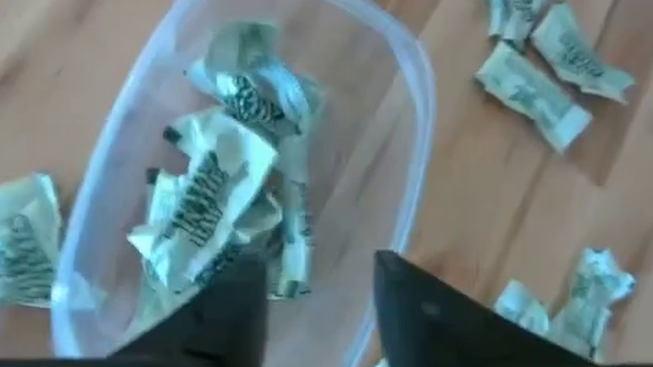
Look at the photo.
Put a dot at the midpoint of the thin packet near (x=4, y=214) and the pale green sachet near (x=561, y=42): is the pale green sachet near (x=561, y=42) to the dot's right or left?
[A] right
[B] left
[A] right
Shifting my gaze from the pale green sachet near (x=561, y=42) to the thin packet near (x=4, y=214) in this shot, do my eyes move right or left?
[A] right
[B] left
[B] left
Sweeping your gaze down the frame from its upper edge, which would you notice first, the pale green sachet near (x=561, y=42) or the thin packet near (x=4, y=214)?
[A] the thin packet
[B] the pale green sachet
[B] the pale green sachet
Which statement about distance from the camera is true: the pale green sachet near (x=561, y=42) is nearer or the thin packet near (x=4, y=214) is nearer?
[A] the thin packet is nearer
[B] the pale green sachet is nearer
[A] the thin packet is nearer
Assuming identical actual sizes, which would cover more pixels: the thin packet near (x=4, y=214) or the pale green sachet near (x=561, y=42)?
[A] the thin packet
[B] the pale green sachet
[A] the thin packet
